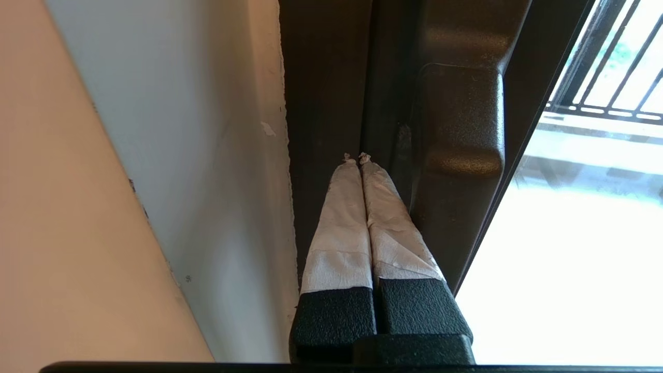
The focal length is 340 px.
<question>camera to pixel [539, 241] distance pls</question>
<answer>It's about 141.0 centimeters away.</answer>
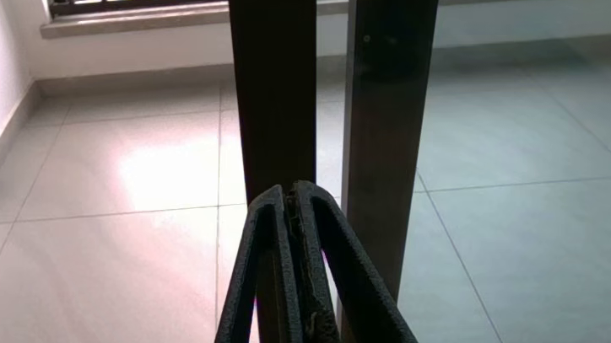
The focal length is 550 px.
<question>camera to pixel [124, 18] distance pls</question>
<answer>It's about 217.2 centimeters away.</answer>
